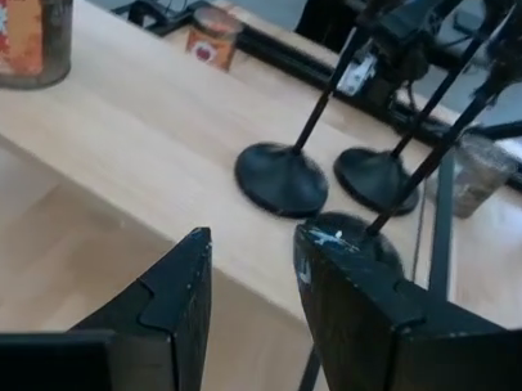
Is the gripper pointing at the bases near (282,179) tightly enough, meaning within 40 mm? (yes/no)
No.
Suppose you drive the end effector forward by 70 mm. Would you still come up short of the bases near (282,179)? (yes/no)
Yes.
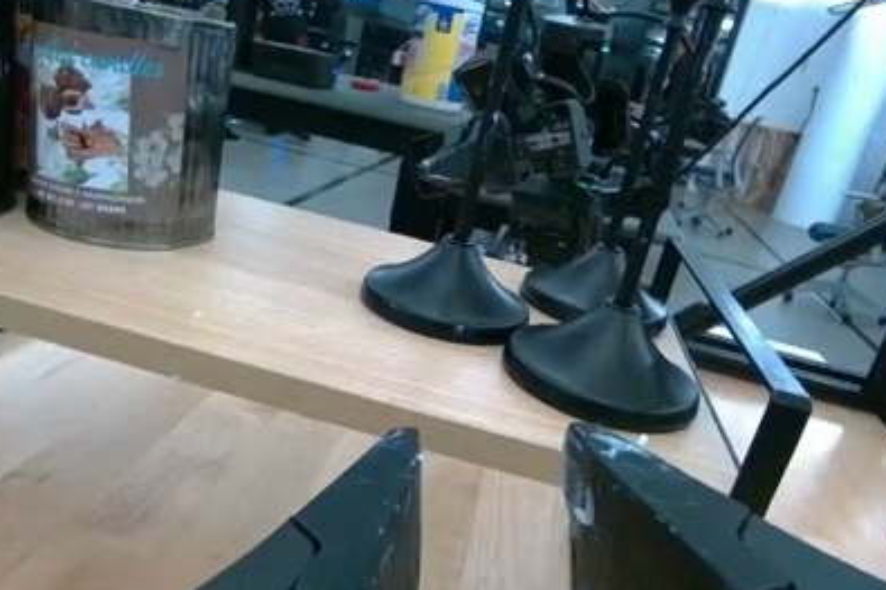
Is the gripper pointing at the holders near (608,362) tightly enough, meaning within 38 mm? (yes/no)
No.
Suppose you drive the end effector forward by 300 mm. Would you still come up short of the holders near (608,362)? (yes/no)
No.
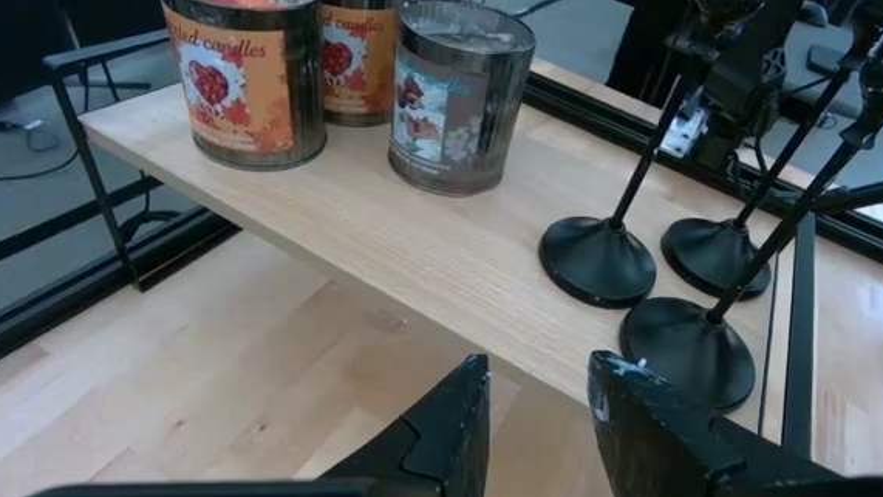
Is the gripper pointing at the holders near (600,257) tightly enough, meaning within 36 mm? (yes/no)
No.
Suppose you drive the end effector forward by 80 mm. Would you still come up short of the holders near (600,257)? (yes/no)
Yes.
